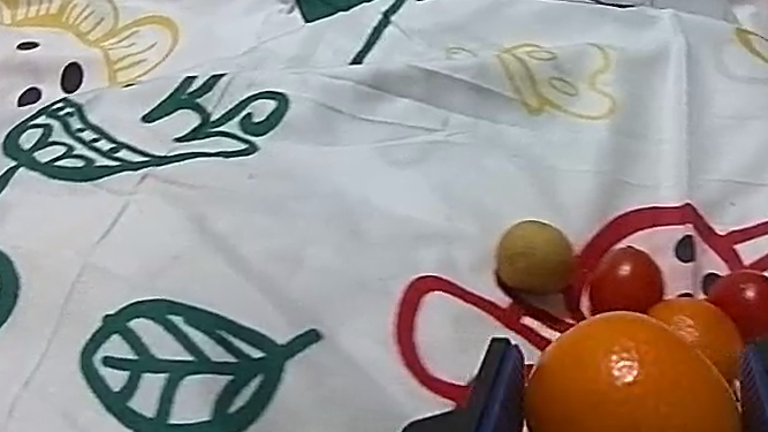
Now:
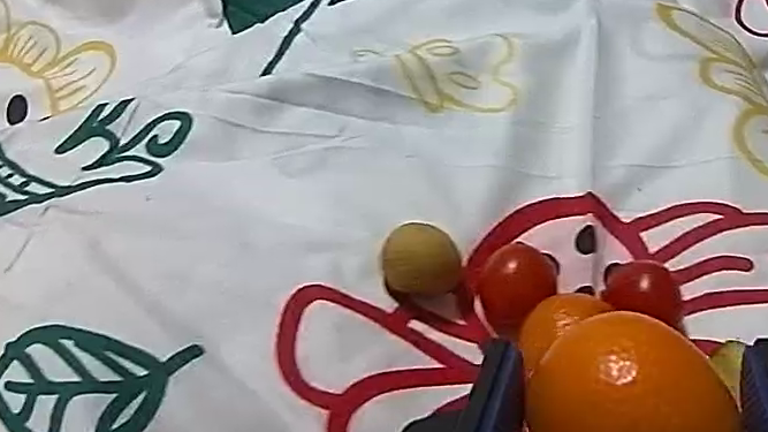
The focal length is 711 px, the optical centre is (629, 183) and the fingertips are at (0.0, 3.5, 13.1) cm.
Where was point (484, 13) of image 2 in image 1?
[574, 22]
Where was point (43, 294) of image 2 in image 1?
[144, 266]
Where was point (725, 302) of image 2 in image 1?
out of view
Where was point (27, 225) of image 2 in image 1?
[121, 192]
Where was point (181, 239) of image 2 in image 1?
[288, 220]
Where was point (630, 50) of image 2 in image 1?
[716, 70]
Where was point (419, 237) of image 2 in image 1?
[538, 235]
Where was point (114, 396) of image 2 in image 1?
[230, 379]
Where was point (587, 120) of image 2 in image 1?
[681, 134]
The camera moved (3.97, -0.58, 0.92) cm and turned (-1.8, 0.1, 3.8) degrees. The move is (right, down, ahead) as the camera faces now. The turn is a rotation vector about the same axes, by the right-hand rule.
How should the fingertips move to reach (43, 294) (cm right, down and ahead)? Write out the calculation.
Same point in image 1: (144, 266)
Lens distortion: too large to triangulate
Depth ≈ 15.4 cm
Right of the camera ≈ -17.3 cm
Down from the camera ≈ 3.3 cm
Offset = (right, down, depth) − fingertips = (-17.3, 3.3, 15.4) − (0.0, 3.5, 13.1) = (-17.3, -0.2, 2.3) cm
If I closed now, would that point be between the fingertips? no
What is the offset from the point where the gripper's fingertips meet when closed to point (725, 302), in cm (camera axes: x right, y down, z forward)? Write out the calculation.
Same point in image 1: out of view, so can't triangulate
Depth ≈ 25.8 cm
Right of the camera = (x − centre x) × depth / focal length = (725 − 629) × 25.8 / 711 = 3.5 cm
Down from the camera = (y − centre y) × depth / focal length = (302 − 183) × 25.8 / 711 = 4.3 cm
Offset = (right, down, depth) − fingertips = (3.5, 4.3, 25.8) − (0.0, 3.5, 13.1) = (3.5, 0.8, 12.7) cm
If I closed now, would that point be between the fingertips? no
